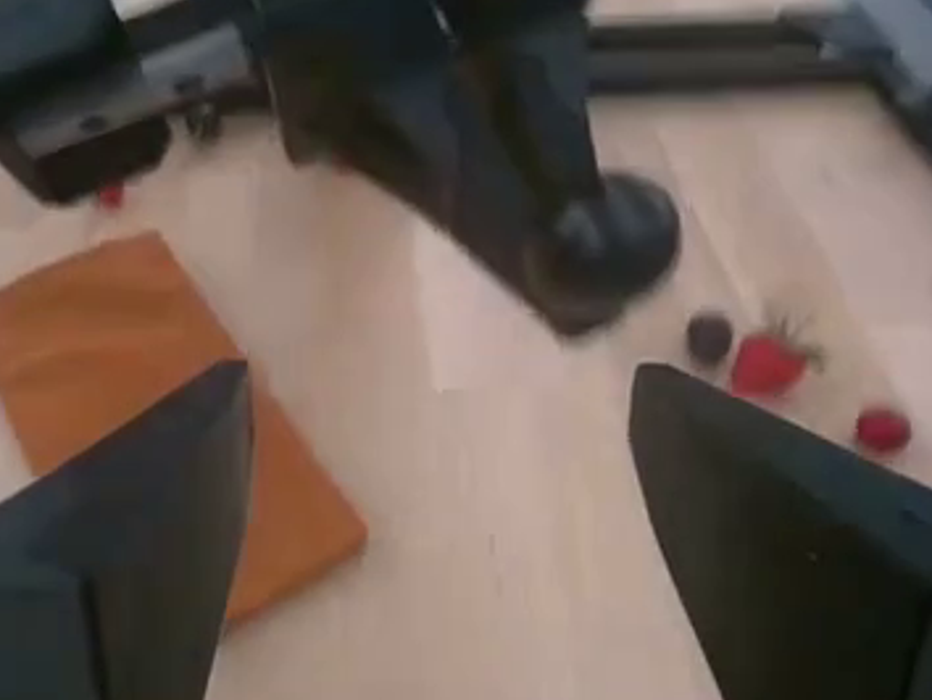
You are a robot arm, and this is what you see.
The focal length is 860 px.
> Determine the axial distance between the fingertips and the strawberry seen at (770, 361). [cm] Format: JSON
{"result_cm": 28.0}
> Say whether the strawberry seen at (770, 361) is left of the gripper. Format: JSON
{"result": false}
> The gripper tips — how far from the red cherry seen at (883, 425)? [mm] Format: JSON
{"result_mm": 373}
